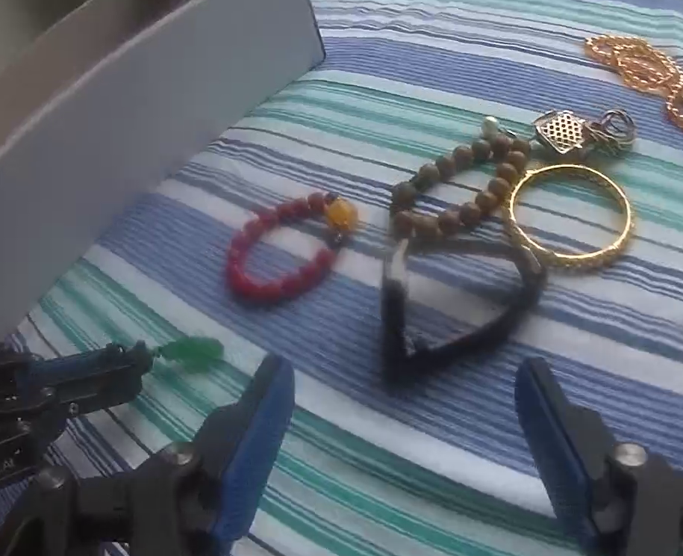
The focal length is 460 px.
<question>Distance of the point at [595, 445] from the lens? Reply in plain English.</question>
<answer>The camera sees the point at [595, 445] at a depth of 75 mm.</answer>
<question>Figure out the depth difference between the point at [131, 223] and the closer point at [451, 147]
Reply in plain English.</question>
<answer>Depth-wise, the point at [131, 223] exceeds the point at [451, 147] by 47 mm.</answer>
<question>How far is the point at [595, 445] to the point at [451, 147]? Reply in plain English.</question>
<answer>The point at [595, 445] and the point at [451, 147] sit about 215 mm from each other.</answer>
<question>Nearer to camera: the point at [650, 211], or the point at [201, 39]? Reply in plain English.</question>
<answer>Comparing the point at [650, 211] and the point at [201, 39], the smaller distance from the camera belongs to the point at [650, 211].</answer>
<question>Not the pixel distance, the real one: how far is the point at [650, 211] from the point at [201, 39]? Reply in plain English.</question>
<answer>Measured in 3D, the distance from the point at [650, 211] to the point at [201, 39] is 311 mm.</answer>
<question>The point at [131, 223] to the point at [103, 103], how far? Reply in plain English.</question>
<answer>A string stretched from the point at [131, 223] to the point at [103, 103] would measure 87 mm.</answer>
